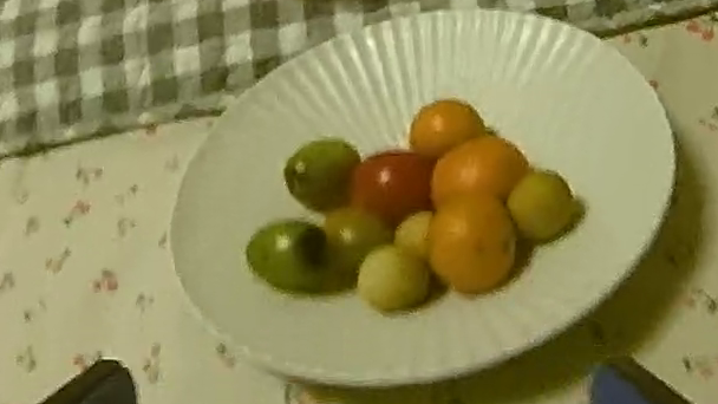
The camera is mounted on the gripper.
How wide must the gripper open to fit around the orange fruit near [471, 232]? 1.3 in
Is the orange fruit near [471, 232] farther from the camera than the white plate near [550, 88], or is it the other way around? The white plate
